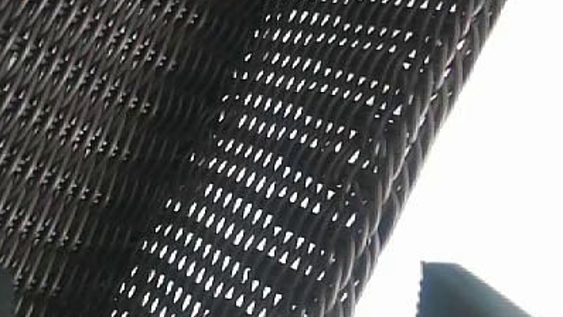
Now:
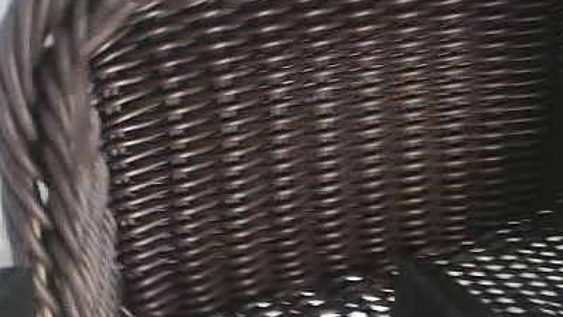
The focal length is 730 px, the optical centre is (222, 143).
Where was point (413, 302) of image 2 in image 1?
on the gripper
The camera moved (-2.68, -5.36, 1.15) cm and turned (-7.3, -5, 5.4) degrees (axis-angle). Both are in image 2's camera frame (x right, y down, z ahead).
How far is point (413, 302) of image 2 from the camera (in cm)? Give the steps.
In image 1: it moves with the camera, so can't triangulate
Depth: about 11.6 cm
